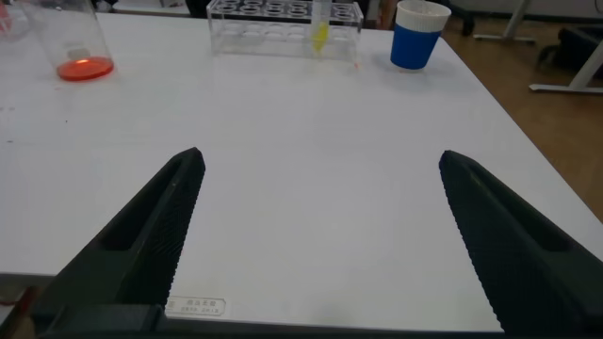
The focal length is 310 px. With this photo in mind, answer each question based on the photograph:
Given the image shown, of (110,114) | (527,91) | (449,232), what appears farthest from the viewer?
(527,91)

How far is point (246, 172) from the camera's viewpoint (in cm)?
30.7

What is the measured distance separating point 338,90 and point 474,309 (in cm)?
31.6

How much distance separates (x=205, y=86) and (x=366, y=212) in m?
0.293

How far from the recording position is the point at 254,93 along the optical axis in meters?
0.422

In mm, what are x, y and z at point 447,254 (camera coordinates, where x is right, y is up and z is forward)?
(121, -67, 248)

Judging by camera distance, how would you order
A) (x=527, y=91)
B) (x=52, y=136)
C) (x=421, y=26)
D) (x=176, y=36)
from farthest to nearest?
1. (x=527, y=91)
2. (x=176, y=36)
3. (x=421, y=26)
4. (x=52, y=136)

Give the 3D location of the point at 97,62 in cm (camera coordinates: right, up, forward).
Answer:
(-27.8, 15.2, 41.7)

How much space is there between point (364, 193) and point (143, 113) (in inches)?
11.07

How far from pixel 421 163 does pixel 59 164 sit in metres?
0.372

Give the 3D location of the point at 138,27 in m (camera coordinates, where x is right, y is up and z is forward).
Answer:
(-0.306, 0.275, 0.575)

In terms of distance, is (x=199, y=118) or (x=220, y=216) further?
(x=199, y=118)

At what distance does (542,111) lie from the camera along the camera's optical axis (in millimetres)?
1854

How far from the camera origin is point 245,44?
51.5 centimetres

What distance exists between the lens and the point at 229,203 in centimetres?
27.6

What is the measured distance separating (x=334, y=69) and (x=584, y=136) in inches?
76.43

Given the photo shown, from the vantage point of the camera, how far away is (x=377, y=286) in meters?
0.225

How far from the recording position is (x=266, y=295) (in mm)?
216

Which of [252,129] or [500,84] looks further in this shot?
[500,84]

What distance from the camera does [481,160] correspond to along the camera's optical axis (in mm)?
340

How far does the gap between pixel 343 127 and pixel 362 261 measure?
7.18 inches

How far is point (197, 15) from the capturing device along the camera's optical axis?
4.139ft

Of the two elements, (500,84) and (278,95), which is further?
(500,84)
